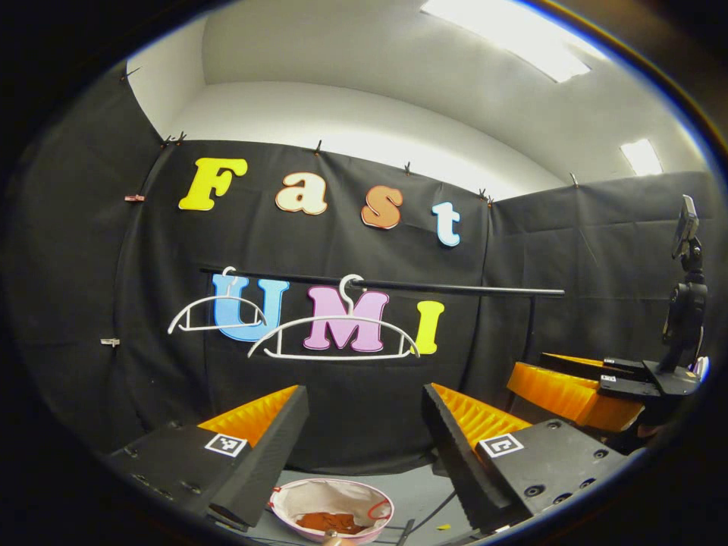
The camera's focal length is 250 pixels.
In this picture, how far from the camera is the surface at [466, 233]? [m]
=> ~1.20 metres
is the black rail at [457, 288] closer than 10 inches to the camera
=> no
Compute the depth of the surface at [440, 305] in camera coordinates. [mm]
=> ~1106 millimetres
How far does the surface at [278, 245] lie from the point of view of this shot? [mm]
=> ~995 millimetres
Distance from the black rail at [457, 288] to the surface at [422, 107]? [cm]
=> ~238 centimetres
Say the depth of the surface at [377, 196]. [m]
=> ~1.14 metres
